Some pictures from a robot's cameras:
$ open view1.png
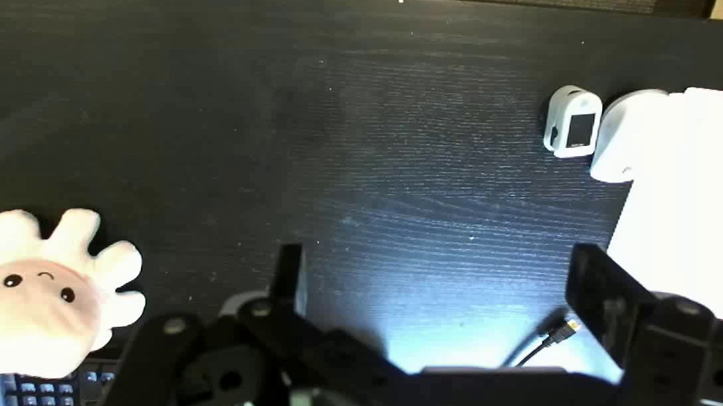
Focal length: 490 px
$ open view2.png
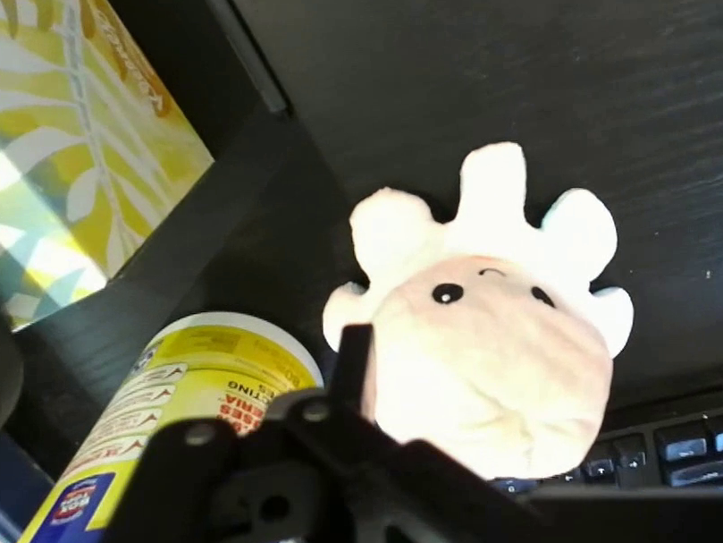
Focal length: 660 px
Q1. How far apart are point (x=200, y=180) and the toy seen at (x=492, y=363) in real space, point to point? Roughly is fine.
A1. 7 inches

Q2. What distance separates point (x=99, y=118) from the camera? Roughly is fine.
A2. 10 inches

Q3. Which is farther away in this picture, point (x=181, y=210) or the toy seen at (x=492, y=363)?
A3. point (x=181, y=210)

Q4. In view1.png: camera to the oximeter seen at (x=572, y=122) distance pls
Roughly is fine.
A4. 18 inches

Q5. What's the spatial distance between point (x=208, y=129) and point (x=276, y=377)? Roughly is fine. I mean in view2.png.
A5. 5 inches

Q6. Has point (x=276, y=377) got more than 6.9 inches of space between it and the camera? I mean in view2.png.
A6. yes

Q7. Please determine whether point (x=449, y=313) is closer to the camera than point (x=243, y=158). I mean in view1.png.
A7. no

